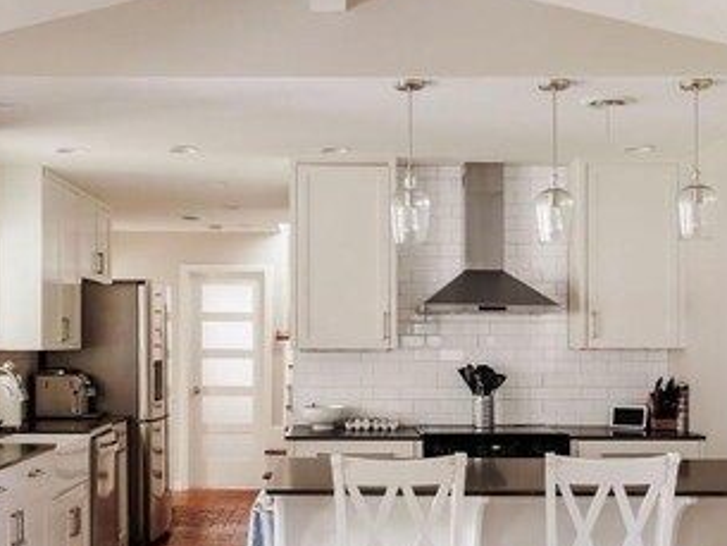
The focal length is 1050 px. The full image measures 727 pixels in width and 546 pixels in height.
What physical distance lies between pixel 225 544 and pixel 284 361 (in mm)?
2781

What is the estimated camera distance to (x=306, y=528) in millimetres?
3848

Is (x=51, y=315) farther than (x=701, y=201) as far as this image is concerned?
Yes

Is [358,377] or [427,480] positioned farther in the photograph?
[358,377]

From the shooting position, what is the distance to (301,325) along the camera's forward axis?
19.6ft

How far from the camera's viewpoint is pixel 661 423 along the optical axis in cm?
614

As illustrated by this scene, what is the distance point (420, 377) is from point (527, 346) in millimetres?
656

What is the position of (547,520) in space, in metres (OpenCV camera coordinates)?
(0.61, 0.84, 3.61)

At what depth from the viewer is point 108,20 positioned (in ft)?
13.3

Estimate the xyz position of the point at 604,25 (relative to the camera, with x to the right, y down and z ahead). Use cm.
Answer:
(90, -94, 420)

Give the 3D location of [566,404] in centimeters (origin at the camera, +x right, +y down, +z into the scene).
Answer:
(118, 78, 636)

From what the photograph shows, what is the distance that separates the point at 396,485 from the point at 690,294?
10.6ft

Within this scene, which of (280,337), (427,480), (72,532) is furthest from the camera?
(280,337)

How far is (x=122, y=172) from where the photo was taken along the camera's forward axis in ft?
20.4

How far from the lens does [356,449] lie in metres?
5.66

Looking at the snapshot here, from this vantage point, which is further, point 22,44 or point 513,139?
point 513,139

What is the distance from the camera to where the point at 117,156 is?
5.67 metres

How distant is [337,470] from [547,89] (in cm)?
188

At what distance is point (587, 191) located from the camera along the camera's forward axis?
616 centimetres

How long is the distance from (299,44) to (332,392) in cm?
264

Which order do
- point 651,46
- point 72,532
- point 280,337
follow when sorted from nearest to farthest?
1. point 651,46
2. point 72,532
3. point 280,337

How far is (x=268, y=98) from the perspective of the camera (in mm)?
4445

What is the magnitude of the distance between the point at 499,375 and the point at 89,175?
272cm
